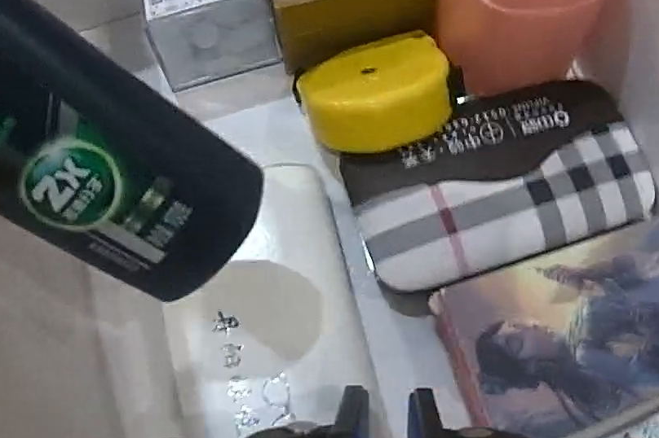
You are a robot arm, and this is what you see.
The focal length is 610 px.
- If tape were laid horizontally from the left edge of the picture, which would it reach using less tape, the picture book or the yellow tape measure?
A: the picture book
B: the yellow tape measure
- B: the yellow tape measure
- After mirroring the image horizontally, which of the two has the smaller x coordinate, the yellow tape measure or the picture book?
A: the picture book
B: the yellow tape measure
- A: the picture book
